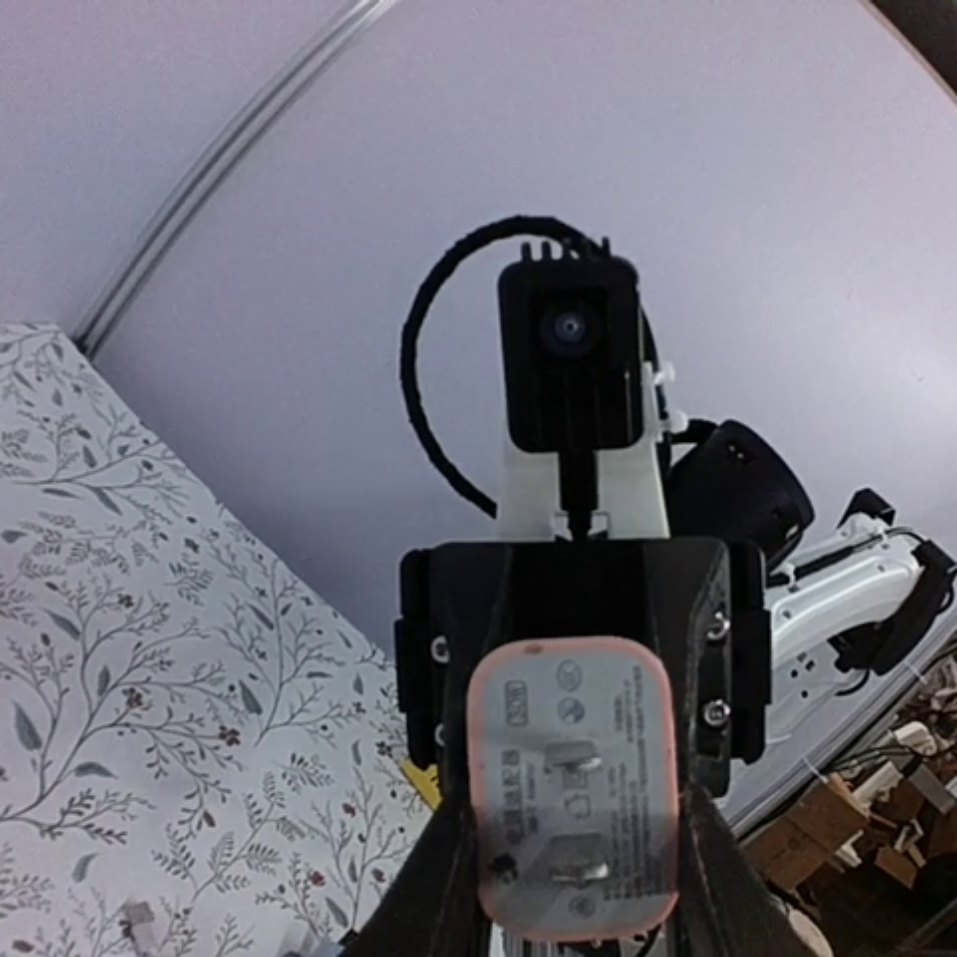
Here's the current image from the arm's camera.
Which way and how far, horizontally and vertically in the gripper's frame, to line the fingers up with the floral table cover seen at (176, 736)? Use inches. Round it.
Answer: 10 in left and 9 in down.
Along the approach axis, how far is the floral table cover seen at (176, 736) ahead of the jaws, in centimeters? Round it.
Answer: 20 cm.
